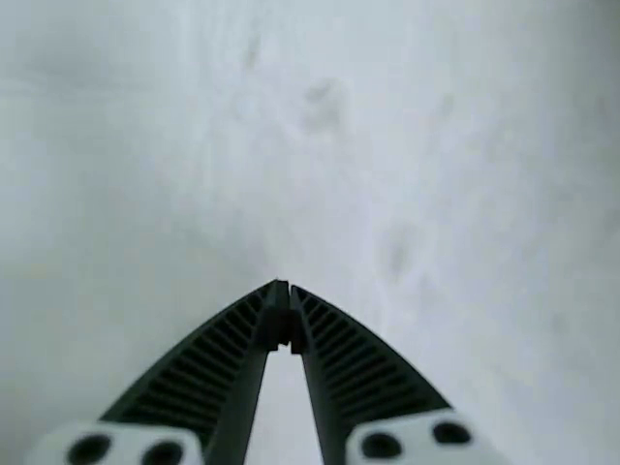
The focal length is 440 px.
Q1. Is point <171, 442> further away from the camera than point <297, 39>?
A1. No

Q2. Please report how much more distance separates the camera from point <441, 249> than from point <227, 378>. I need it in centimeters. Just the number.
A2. 5.8

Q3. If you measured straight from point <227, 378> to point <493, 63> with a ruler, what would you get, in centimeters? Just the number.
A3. 14.0

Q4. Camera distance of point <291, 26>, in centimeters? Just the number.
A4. 16.5

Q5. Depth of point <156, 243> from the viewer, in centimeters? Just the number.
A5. 16.1

